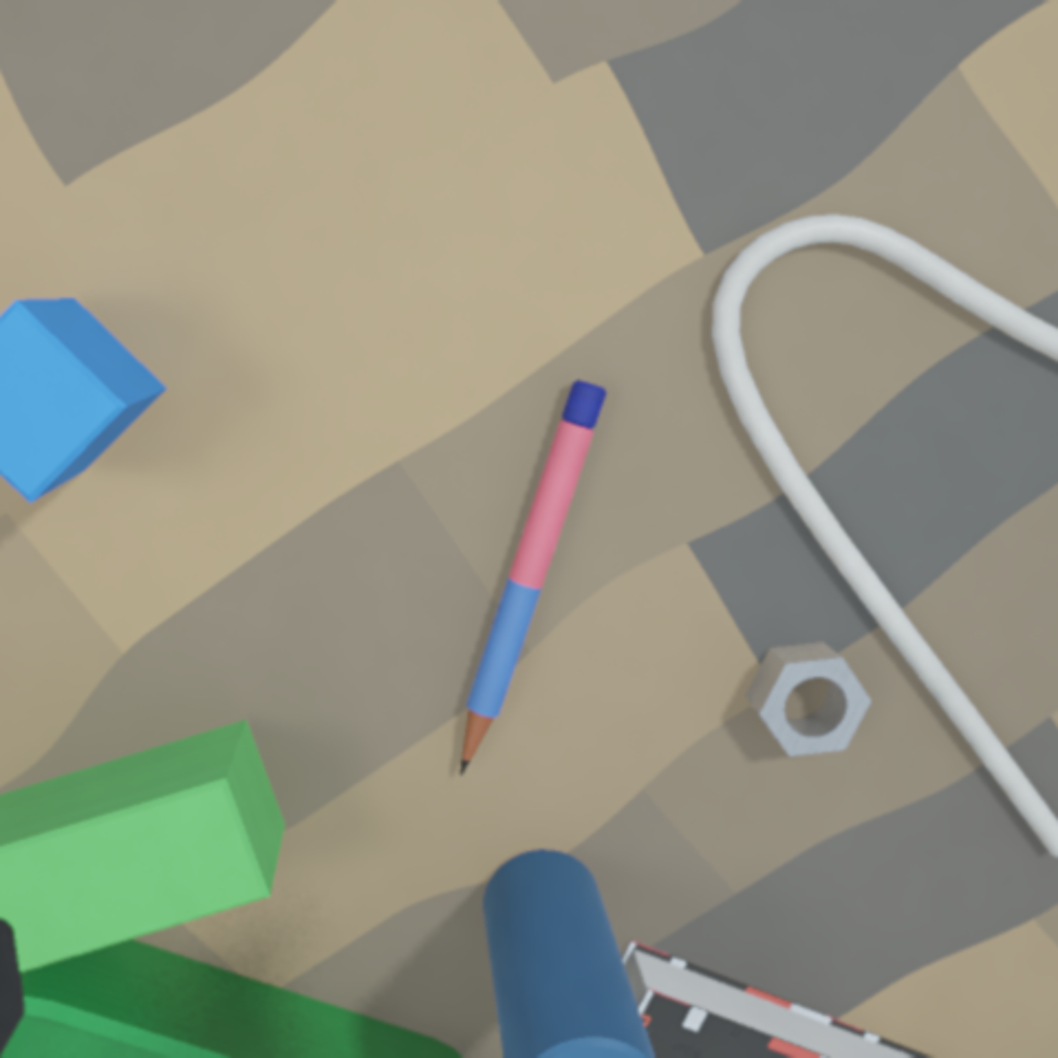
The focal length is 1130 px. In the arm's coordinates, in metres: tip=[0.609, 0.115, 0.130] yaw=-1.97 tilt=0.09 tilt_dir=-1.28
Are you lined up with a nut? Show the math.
Nut: at (827, 717)
Spot straight below the gripper: (466, 526)
Error right in the picture ≈ 0.096 m
Error up in the picture ≈ -0.054 m
Picture right, in the arm's axes = (cos(yaw), sin(yaw)) = (cos(-1.97), sin(-1.97)) = (-0.389, -0.921)
Picture up, in the arm's axes = (-sin(yaw), cos(yaw)) = (0.921, -0.389)
Move = error right * picture right + error up * picture up = 0.096 * (-0.389, -0.921) + (-0.054) * (0.921, -0.389) = (-0.087, -0.067) m
Goal = tip + move = (0.609, 0.115) + (-0.087, -0.067) = (0.522, 0.048) m
Length of the move = sqrt((-0.087)^2 + (-0.067)^2) = 0.110 m
Lined up (within 0.02 m)? 0.110 >= 0.02, so no
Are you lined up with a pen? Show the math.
Pen: at (532, 560)
Spot straight below the gripper: (466, 526)
Error right in the picture ≈ 0.016 m
Error up in the picture ≈ -0.007 m
Picture right, in the arm's axes = (cos(yaw), sin(yaw)) = (cos(-1.97), sin(-1.97)) = (-0.389, -0.921)
Picture up, in the arm's axes = (-sin(yaw), cos(yaw)) = (0.921, -0.389)
Move = error right * picture right + error up * picture up = 0.016 * (-0.389, -0.921) + (-0.007) * (0.921, -0.389) = (-0.013, -0.012) m
Goal = tip + move = (0.609, 0.115) + (-0.013, -0.012) = (0.596, 0.103) m
Length of the move = sqrt((-0.013)^2 + (-0.012)^2) = 0.018 m
Lined up (within 0.02 m)? 0.018 < 0.02, so yes
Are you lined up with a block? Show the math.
Block: at (42, 393)
Spot straight below the gripper: (466, 526)
Error right in the picture ≈ -0.091 m
Error up in the picture ≈ 0.041 m
Picture right, in the arm's axes = (cos(yaw), sin(yaw)) = (cos(-1.97), sin(-1.97)) = (-0.389, -0.921)
Picture up, in the arm's axes = (-sin(yaw), cos(yaw)) = (0.921, -0.389)
Move = error right * picture right + error up * picture up = -0.091 * (-0.389, -0.921) + 0.041 * (0.921, -0.389) = (0.073, 0.068) m
Goal = tip + move = (0.609, 0.115) + (0.073, 0.068) = (0.682, 0.183) m
Length of the move = sqrt(0.073^2 + 0.068^2) = 0.100 m
Lined up (within 0.02 m)? 0.100 >= 0.02, so no
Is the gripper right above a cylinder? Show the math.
Cylinder: at (558, 964)
Spot straight below the gripper: (466, 526)
Error right in the picture ≈ 0.017 m
Error up in the picture ≈ -0.092 m
Picture right, in the arm's axes = (cos(yaw), sin(yaw)) = (cos(-1.97), sin(-1.97)) = (-0.389, -0.921)
Picture up, in the arm's axes = (-sin(yaw), cos(yaw)) = (0.921, -0.389)
Move = error right * picture right + error up * picture up = 0.017 * (-0.389, -0.921) + (-0.092) * (0.921, -0.389) = (-0.091, 0.020) m
Goal = tip + move = (0.609, 0.115) + (-0.091, 0.020) = (0.518, 0.135) m
Length of the move = sqrt((-0.091)^2 + 0.020^2) = 0.093 m
Lined up (within 0.02 m)? 0.093 >= 0.02, so no
